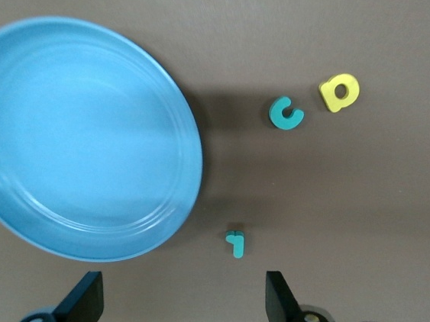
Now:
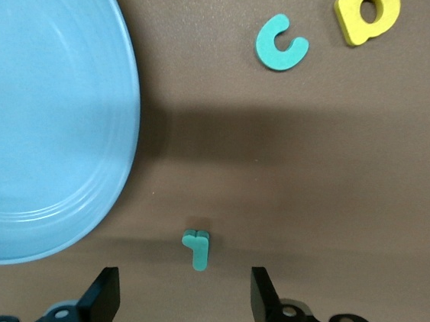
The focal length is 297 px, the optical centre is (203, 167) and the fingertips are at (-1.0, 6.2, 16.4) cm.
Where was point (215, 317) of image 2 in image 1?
[249, 290]
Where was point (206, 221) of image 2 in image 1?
[241, 225]
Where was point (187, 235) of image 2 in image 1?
[229, 234]
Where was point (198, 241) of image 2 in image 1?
[236, 238]
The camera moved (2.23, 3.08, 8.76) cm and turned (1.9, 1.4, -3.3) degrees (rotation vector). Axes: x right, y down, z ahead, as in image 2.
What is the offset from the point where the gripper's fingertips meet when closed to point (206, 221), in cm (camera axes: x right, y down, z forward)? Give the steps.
In image 1: (241, 225)
Lens distortion: small
Without the rotation = (241, 225) rotated by (-1.9, -1.4, 3.3) degrees = (230, 237)
Shift in x = 230 - 206 = 24 px
Pixels from centre = 230 - 203 = 27 px
Depth = (focal length * move right - pixels from centre * move ahead) / shift = (297 * 2.23 - 27 * 8.76) / 24 = (662.31 - 236.52) / 24 = 425.79 / 24 = 17.7 cm
Right of the camera = (x - centre x) * depth / focal length = (206 - 203) * 17.7 / 297 = 0.2 cm
Down from the camera = (y - centre y) * depth / focal length = (221 - 167) * 17.7 / 297 = 3.2 cm
From the fingertips = (right, down, depth) - fingertips = (0.2, 3.2, 17.7) - (-1.0, 6.2, 16.4) = (1.2, -3.0, 1.3) cm
Between the fingers? no
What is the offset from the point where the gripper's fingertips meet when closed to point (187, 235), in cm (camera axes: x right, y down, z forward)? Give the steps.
In image 1: (229, 234)
Lens distortion: small
Without the rotation = (229, 234) rotated by (-1.9, -1.4, 3.3) degrees = (218, 245)
Shift in x = 218 - 187 = 31 px
Pixels from centre = 218 - 203 = 15 px
Depth = (focal length * move right - pixels from centre * move ahead) / shift = (297 * 2.23 - 15 * 8.76) / 31 = (662.31 - 131.4) / 31 = 530.91 / 31 = 17.1 cm
Right of the camera = (x - centre x) * depth / focal length = (187 - 203) * 17.1 / 297 = -0.9 cm
Down from the camera = (y - centre y) * depth / focal length = (235 - 167) * 17.1 / 297 = 3.9 cm
From the fingertips = (right, down, depth) - fingertips = (-0.9, 3.9, 17.1) - (-1.0, 6.2, 16.4) = (0.1, -2.3, 0.7) cm
Between the fingers? no
